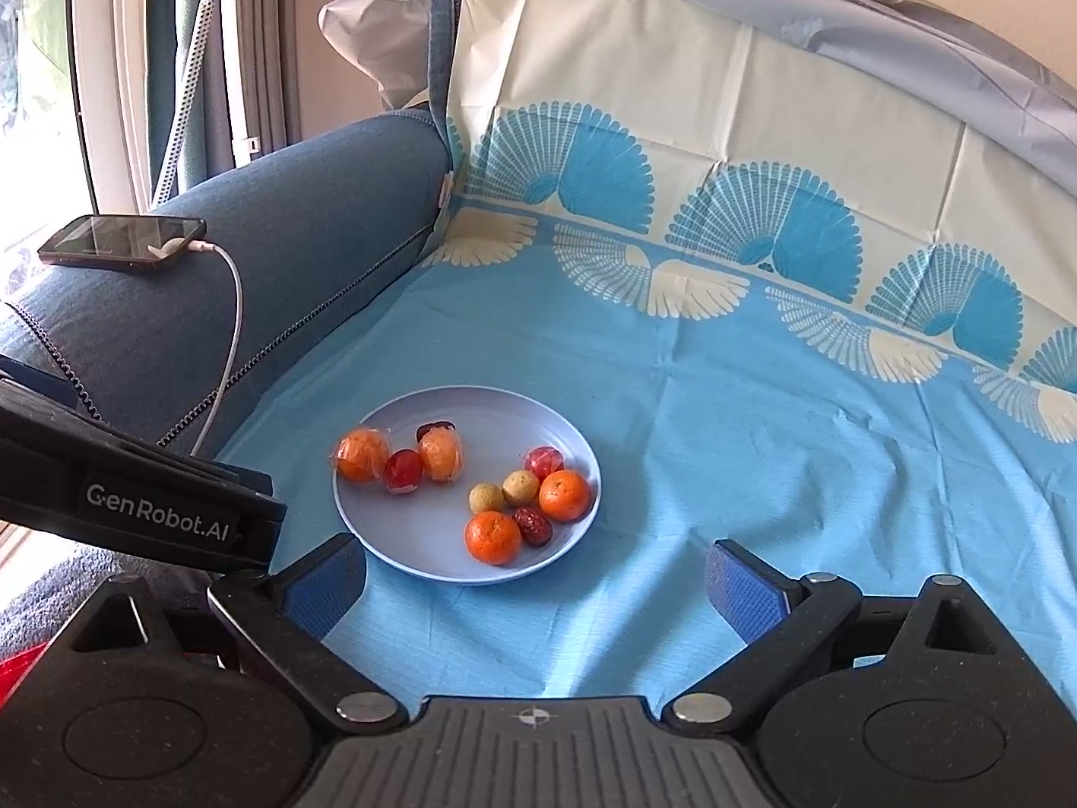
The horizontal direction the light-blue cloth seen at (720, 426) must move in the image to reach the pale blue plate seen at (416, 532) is left.
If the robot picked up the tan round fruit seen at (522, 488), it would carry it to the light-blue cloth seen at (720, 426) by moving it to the right in the frame.
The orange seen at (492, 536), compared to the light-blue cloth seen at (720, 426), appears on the left side in the image.
